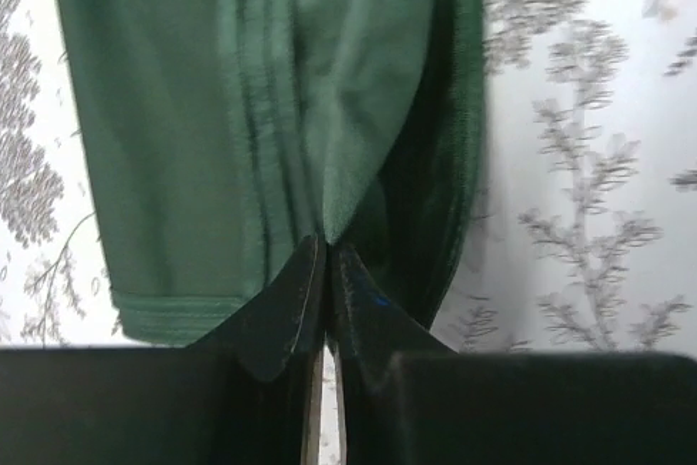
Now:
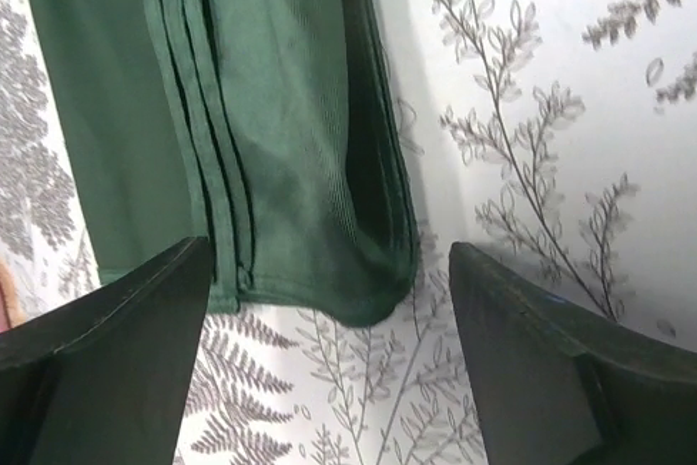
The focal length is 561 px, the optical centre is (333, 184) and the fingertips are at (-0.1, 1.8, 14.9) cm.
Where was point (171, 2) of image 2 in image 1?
[252, 40]
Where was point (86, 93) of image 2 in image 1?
[119, 109]
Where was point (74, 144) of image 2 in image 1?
[98, 161]
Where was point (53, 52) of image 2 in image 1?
[81, 57]
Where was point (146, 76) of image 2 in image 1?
[199, 103]
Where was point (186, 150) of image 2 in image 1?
[247, 192]
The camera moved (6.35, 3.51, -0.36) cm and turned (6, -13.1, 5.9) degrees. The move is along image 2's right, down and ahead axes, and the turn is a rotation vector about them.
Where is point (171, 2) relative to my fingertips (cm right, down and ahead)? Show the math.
In image 1: (252, 40)
Lens distortion: small
Without the rotation = (252, 40) rotated by (-6, 13.1, -5.9) degrees = (370, 105)
Disparity in x = 370 - 171 = 199 px
Pixels from centre = 370 - 333 = 37 px
Depth = (focal length * move right - pixels from centre * move ahead) / disparity = (561 * 6.35 - 37 * (-0.36)) / 199 = (3562.35 - (-13.32)) / 199 = 3575.67 / 199 = 18.0 cm
Right of the camera = (x - centre x) * depth / focal length = (171 - 333) * 18.0 / 561 = -5.2 cm
Down from the camera = (y - centre y) * depth / focal length = (2 - 184) * 18.0 / 561 = -5.8 cm
From the fingertips = (right, down, depth) - fingertips = (-5.2, -5.8, 18.0) - (-0.1, 1.8, 14.9) = (-5.1, -7.6, 3.1) cm
Is that point where the fingertips would close? no
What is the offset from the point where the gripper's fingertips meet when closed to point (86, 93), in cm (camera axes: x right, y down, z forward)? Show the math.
In image 1: (119, 109)
Lens distortion: small
Without the rotation = (119, 109) rotated by (-6, 13.1, -5.9) degrees = (254, 185)
Disparity in x = 254 - 86 = 168 px
Pixels from centre = 254 - 333 = -79 px
Depth = (focal length * move right - pixels from centre * move ahead) / disparity = (561 * 6.35 - (-79) * (-0.36)) / 168 = (3562.35 - 28.44) / 168 = 3533.91 / 168 = 21.0 cm
Right of the camera = (x - centre x) * depth / focal length = (86 - 333) * 21.0 / 561 = -9.2 cm
Down from the camera = (y - centre y) * depth / focal length = (93 - 184) * 21.0 / 561 = -3.4 cm
From the fingertips = (right, down, depth) - fingertips = (-9.2, -3.4, 21.0) - (-0.1, 1.8, 14.9) = (-9.1, -5.2, 6.1) cm
Is that point where the fingertips would close? no
